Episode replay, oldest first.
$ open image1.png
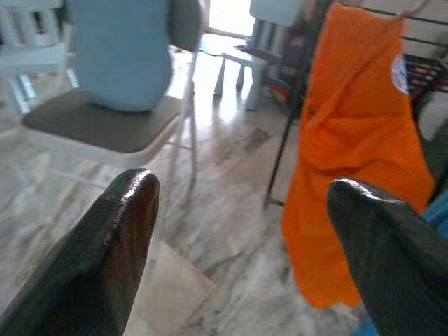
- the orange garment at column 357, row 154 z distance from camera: 451 mm.
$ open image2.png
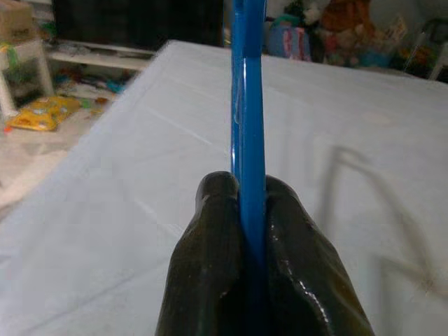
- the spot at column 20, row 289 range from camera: 155 mm.
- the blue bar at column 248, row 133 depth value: 81 mm.
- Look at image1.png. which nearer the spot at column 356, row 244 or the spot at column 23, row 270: The spot at column 356, row 244.
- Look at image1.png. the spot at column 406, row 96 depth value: 407 mm.
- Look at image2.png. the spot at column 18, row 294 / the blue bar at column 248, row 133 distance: 158 mm.
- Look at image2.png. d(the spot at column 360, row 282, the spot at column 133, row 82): 411 mm.
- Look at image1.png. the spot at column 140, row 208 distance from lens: 81 mm.
